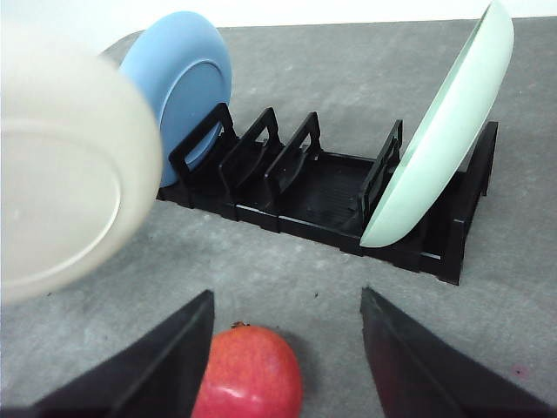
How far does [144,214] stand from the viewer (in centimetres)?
31.2

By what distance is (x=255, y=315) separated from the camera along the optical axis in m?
0.353

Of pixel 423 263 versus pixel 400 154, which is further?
pixel 400 154

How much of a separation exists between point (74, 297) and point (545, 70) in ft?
1.997

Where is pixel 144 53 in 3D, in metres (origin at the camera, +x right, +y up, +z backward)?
(-0.123, 0.135, -0.345)

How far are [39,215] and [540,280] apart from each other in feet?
1.202

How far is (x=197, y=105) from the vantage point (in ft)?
1.417

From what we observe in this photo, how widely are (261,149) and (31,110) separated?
27.9 centimetres

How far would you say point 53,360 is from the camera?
0.371m

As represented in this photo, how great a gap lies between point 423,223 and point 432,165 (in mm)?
85

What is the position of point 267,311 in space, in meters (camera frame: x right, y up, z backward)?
(-0.017, -0.093, -0.353)

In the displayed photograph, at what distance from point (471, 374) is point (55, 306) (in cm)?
44.7

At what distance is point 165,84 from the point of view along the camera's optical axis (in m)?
0.370

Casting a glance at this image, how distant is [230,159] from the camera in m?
0.394

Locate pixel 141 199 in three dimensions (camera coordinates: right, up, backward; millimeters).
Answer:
(-110, 6, -300)

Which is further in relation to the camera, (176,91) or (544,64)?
(544,64)

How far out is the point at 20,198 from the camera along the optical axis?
244 mm

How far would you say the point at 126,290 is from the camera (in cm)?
40.9

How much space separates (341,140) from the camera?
49.4 centimetres

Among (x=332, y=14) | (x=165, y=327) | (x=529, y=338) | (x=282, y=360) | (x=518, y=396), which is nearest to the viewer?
(x=518, y=396)

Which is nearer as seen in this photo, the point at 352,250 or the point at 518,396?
the point at 518,396

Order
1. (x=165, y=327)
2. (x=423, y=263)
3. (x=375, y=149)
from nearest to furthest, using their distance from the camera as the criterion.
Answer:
(x=165, y=327), (x=423, y=263), (x=375, y=149)

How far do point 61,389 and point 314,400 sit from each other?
25.3 centimetres
